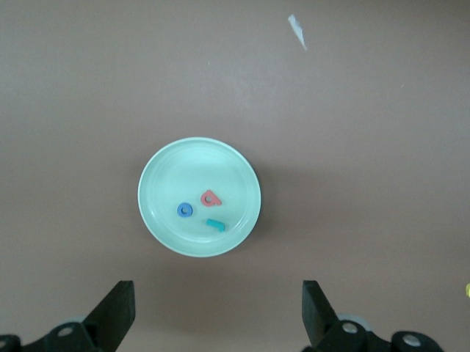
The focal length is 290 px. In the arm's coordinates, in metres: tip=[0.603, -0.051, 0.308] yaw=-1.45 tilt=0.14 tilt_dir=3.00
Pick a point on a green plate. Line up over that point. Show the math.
Green plate: at (194, 165)
Where the gripper would land: (237, 174)
Offset right in the image ≈ -0.070 m
Offset up in the image ≈ 0.016 m
Image right, in the arm's axes = (cos(yaw), sin(yaw)) = (cos(-1.45), sin(-1.45)) = (0.121, -0.993)
Image up, in the arm's axes = (-sin(yaw), cos(yaw)) = (0.993, 0.121)
Move = offset right · image right + offset up · image up = -0.070 · (0.121, -0.993) + 0.016 · (0.993, 0.121) = (0.007, 0.071) m
Target = tip + move = (0.603, -0.051) + (0.007, 0.071) = (0.610, 0.020) m
Length of the move = √(0.007² + 0.071²) = 0.071 m
Already lined up (within 0.02 m)? 0.071 ≥ 0.02, so no
